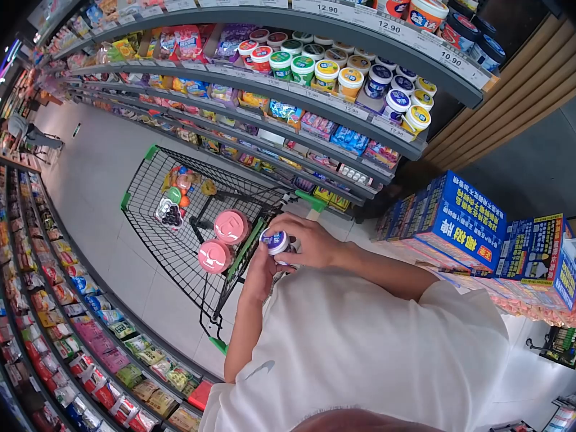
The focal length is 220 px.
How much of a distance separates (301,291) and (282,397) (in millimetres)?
218

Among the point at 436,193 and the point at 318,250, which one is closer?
the point at 318,250

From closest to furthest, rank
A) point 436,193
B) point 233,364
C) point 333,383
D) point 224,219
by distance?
point 333,383 → point 233,364 → point 436,193 → point 224,219

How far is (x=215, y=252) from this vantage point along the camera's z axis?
0.907m

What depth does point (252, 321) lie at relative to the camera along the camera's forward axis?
401 mm

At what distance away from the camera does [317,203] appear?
0.577m

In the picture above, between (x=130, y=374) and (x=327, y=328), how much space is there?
152.6cm

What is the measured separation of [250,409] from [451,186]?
2.401 ft

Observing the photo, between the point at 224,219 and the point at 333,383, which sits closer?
the point at 333,383

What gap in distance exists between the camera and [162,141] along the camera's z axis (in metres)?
1.576

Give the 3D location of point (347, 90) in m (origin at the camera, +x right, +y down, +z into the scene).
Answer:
(0.128, -0.276, 0.419)

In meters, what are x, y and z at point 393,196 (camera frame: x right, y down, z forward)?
(0.515, -0.097, 0.998)

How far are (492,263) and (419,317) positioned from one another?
609mm

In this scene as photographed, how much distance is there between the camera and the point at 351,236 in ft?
4.724

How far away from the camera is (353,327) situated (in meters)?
0.234

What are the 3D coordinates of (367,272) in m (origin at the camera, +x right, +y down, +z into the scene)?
(0.144, 0.102, 0.375)

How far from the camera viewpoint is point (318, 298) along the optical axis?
33.5 cm

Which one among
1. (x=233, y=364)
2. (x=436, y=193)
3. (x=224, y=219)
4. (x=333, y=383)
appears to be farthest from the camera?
(x=224, y=219)

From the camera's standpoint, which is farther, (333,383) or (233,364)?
(233,364)

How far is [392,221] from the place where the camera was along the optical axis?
94.1 centimetres

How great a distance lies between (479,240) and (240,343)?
75.3 cm

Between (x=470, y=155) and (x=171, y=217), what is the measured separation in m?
1.396

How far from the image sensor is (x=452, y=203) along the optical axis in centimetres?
54.1
